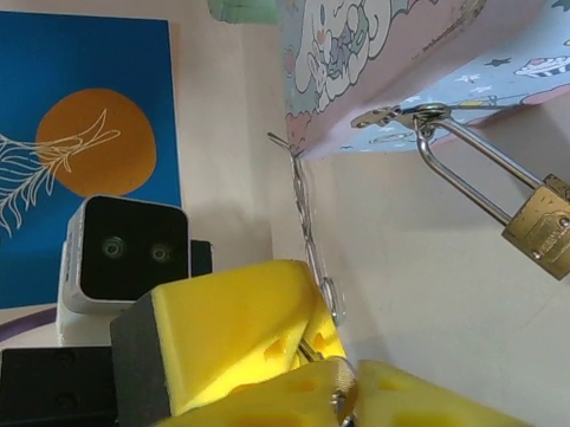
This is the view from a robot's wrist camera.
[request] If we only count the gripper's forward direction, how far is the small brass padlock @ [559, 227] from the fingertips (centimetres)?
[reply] Around 6.3 centimetres to go.
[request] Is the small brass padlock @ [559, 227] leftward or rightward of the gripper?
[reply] Right.
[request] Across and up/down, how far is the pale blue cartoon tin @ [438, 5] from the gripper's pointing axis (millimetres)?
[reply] The gripper should go 20 millimetres right and 68 millimetres up.
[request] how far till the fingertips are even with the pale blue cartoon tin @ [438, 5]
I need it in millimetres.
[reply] 45 millimetres ahead.
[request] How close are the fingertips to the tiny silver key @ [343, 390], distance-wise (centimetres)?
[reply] Estimated at 1.5 centimetres.
